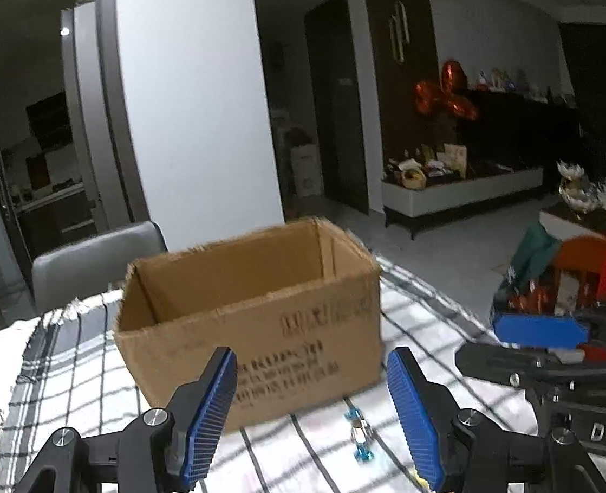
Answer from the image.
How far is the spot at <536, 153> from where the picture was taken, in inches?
Looks like 112.3 inches.
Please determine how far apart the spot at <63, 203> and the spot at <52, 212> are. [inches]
Estimated: 6.4 inches.
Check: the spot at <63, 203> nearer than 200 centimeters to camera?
nope
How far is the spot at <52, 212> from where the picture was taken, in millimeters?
Roughly 2663 millimeters from the viewpoint.
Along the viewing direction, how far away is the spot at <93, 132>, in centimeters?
Looks like 124.0 centimeters.
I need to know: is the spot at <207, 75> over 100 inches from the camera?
nope
